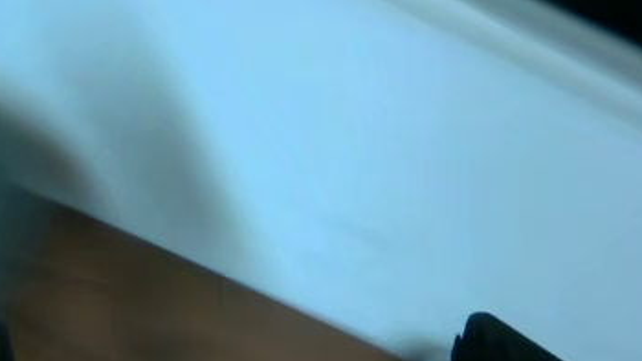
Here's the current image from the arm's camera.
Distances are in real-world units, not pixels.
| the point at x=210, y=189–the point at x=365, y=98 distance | 17.9 cm |
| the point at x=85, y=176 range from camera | 56.0 cm |
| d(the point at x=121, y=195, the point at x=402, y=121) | 28.6 cm |
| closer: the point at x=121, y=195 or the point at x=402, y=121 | the point at x=402, y=121 |
